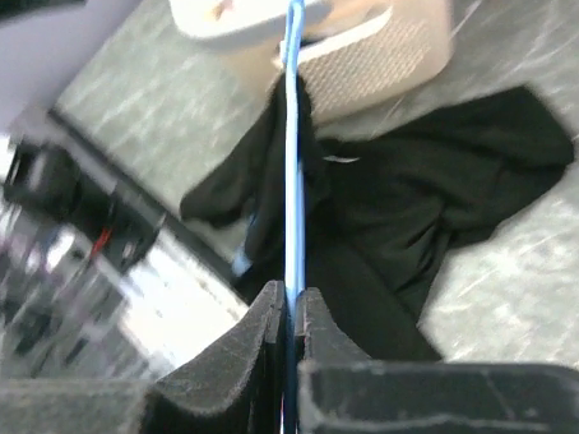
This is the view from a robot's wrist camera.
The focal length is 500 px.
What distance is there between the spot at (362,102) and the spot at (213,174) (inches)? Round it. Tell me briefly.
About 8 inches, straight-line.
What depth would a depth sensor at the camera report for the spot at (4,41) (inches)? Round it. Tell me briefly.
Somewhere near 30 inches.
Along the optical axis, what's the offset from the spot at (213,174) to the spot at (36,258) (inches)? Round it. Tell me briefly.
Estimated 4 inches.
